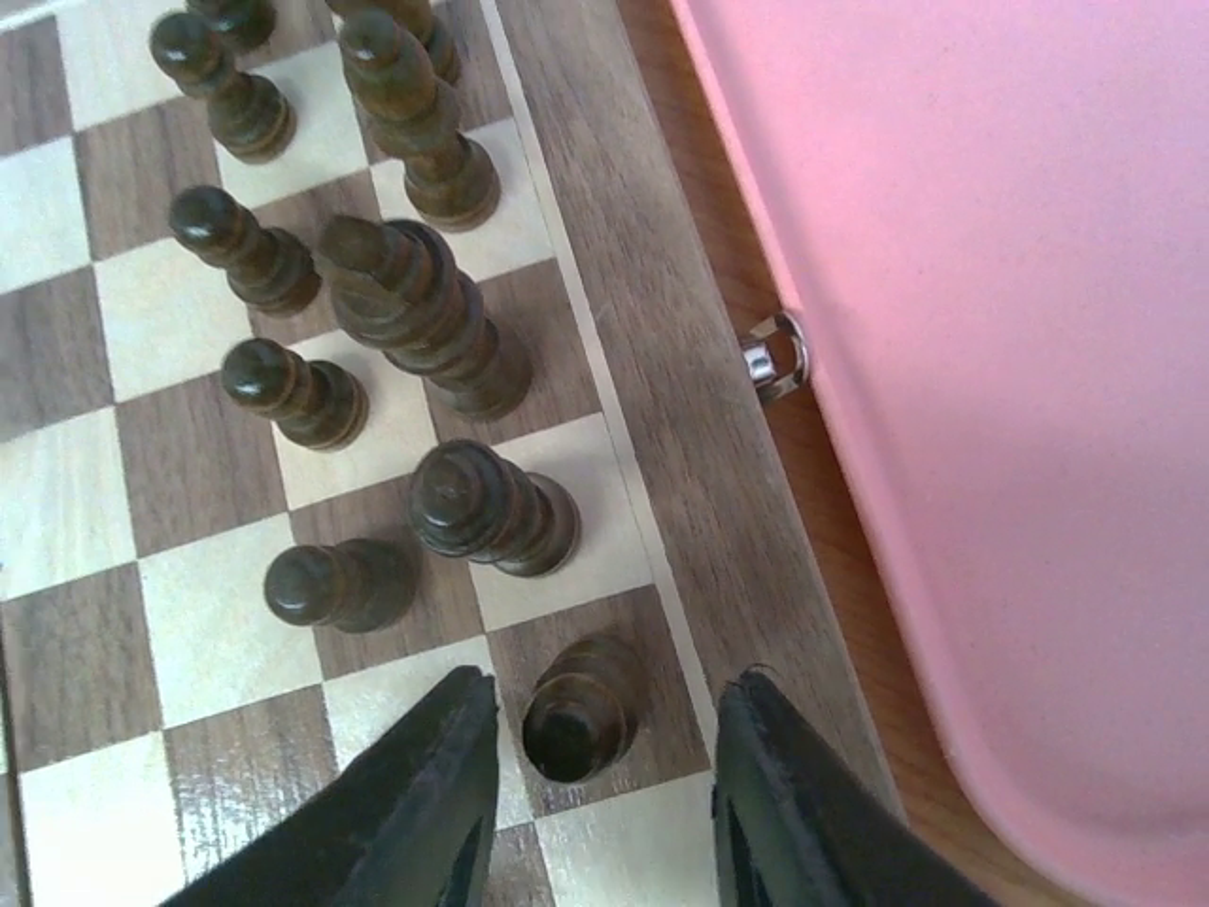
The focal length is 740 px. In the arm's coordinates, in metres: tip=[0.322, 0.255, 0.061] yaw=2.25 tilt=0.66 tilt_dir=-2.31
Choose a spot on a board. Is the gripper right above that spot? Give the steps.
Board: pixel (178, 718)
Going straight down, the gripper lands at: (613, 714)
Gap right in the image: about -0.079 m
Gap up in the image: about -0.007 m
Image right, in the arm's axes = (cos(yaw), sin(yaw)) = (cos(2.25), sin(2.25)) = (-0.628, 0.778)
Image up, in the arm's axes = (-sin(yaw), cos(yaw)) = (-0.778, -0.628)
Move = gap right * image right + gap up * image up = -0.079 * (-0.628, 0.778) + (-0.007) * (-0.778, -0.628) = (0.055, -0.057) m
Goal = tip + move = (0.322, 0.255) + (0.055, -0.057) = (0.377, 0.198) m
Length of the move = sqrt(0.055^2 + (-0.057)^2) = 0.079 m
Lined up (within 0.02 m)? 0.079 >= 0.02, so no
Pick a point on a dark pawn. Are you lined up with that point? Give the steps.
Dark pawn: pixel (316, 401)
Going straight down, the gripper lands at: (613, 714)
Gap right in the image: about -0.052 m
Gap up in the image: about 0.046 m
Image right, in the arm's axes = (cos(yaw), sin(yaw)) = (cos(2.25), sin(2.25)) = (-0.628, 0.778)
Image up, in the arm's axes = (-sin(yaw), cos(yaw)) = (-0.778, -0.628)
Move = gap right * image right + gap up * image up = -0.052 * (-0.628, 0.778) + 0.046 * (-0.778, -0.628) = (-0.003, -0.069) m
Goal = tip + move = (0.322, 0.255) + (-0.003, -0.069) = (0.319, 0.186) m
Length of the move = sqrt((-0.003)^2 + (-0.069)^2) = 0.069 m
Lined up (within 0.02 m)? 0.069 >= 0.02, so no
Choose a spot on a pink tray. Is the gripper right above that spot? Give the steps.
Pink tray: pixel (975, 178)
Going straight down, the gripper lands at: (613, 714)
Gap right in the image: about 0.069 m
Gap up in the image: about 0.100 m
Image right, in the arm's axes = (cos(yaw), sin(yaw)) = (cos(2.25), sin(2.25)) = (-0.628, 0.778)
Image up, in the arm's axes = (-sin(yaw), cos(yaw)) = (-0.778, -0.628)
Move = gap right * image right + gap up * image up = 0.069 * (-0.628, 0.778) + 0.100 * (-0.778, -0.628) = (-0.121, -0.009) m
Goal = tip + move = (0.322, 0.255) + (-0.121, -0.009) = (0.201, 0.246) m
Length of the move = sqrt((-0.121)^2 + (-0.009)^2) = 0.121 m
Lined up (within 0.02 m)? 0.121 >= 0.02, so no
